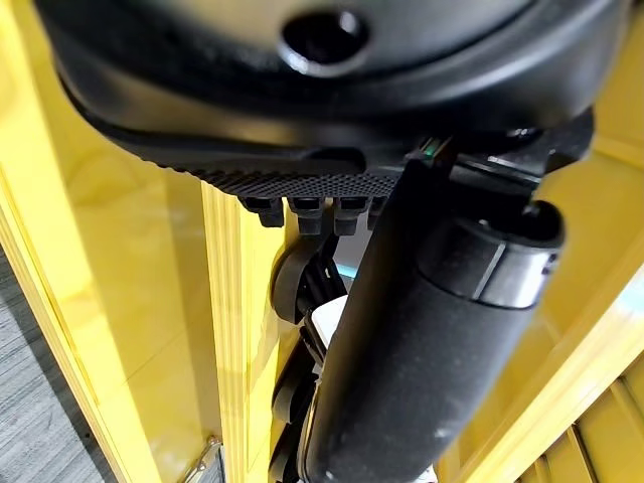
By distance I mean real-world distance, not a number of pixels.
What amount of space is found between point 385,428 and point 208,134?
84 mm

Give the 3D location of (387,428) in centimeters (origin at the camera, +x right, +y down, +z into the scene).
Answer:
(1.4, 4.7, 8.3)

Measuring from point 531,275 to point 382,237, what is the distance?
0.030m

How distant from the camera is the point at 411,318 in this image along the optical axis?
65 mm

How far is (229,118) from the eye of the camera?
0.054 m

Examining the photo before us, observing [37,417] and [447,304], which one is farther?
[37,417]

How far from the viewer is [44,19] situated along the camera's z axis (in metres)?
0.045

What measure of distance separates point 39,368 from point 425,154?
3.370 feet

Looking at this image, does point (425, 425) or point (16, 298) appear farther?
point (16, 298)

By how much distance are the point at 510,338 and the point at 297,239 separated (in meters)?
0.431

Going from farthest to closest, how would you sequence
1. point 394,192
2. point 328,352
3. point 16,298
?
point 16,298, point 328,352, point 394,192

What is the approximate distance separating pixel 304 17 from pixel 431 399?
81 mm

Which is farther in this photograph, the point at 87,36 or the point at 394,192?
the point at 394,192

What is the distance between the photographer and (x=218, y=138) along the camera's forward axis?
0.195 feet

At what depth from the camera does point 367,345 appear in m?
0.074

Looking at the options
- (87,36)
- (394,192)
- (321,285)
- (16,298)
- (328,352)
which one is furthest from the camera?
(16,298)

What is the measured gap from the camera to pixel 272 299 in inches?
18.67

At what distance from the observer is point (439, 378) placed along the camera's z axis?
0.234 feet

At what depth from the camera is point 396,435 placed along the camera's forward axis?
84mm

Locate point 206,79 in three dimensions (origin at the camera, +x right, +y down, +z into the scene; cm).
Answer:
(-2.0, -2.7, 4.8)

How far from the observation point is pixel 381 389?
0.252 ft

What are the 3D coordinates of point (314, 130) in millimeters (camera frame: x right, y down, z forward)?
(-4, -22, 54)
